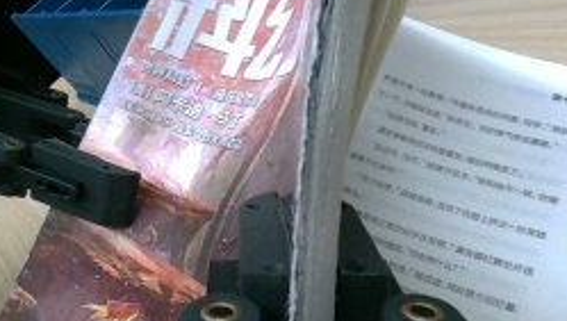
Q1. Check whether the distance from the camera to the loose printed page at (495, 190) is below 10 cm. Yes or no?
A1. no

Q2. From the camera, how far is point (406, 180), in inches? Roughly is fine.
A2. 9 in

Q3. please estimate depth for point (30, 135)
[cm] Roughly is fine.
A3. 21 cm

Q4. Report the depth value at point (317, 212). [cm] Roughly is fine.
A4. 7 cm

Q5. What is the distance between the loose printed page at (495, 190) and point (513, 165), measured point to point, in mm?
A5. 14 mm

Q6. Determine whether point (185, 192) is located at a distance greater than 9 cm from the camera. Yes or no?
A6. yes

